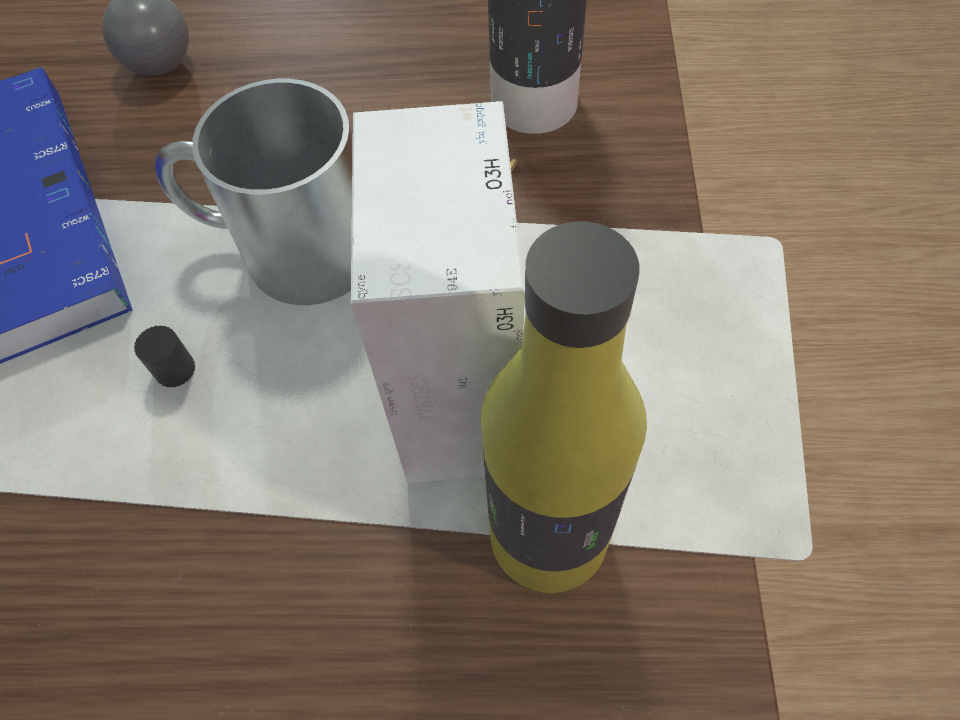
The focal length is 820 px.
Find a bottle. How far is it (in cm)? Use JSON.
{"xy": [564, 412], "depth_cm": 25.5}
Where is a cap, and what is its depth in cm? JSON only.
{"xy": [164, 356], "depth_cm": 44.2}
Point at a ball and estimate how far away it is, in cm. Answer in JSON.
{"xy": [145, 35], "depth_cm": 55.2}
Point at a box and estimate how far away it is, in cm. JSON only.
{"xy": [435, 275], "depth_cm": 28.5}
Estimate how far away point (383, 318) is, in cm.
29.1
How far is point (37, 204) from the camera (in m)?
0.51
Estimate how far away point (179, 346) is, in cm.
45.0
